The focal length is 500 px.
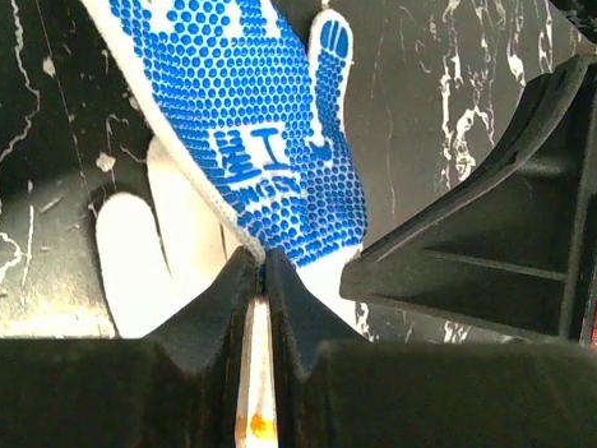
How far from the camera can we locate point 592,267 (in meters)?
0.171

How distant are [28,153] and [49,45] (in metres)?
0.035

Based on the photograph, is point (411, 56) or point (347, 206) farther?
point (411, 56)

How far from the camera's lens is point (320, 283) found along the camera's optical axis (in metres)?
0.190

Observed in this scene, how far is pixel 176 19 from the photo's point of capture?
15.9 cm

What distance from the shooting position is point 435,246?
0.197 meters

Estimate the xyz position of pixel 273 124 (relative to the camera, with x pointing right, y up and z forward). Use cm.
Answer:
(-1.0, 3.8, 18.9)

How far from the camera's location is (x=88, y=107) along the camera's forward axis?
162 mm

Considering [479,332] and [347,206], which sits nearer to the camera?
[347,206]

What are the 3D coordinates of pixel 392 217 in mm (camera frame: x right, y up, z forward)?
(55, 4, 303)

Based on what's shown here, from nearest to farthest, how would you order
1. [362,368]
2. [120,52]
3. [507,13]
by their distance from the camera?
[362,368] < [120,52] < [507,13]

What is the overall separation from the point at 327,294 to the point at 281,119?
2.77 inches

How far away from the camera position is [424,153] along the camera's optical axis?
1.028 ft

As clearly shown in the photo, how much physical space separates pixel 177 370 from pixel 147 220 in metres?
0.148

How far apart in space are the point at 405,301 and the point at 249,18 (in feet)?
0.403

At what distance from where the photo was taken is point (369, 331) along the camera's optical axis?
31.0 centimetres

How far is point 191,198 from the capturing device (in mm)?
192

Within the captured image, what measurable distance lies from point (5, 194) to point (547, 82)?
8.01 inches

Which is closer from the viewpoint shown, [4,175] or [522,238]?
[4,175]

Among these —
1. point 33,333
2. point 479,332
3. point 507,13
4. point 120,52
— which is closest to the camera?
point 120,52

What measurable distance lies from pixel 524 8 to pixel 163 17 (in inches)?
12.38

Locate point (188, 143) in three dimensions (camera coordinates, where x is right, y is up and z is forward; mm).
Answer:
(-35, 25, 155)

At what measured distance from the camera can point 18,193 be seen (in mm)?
152
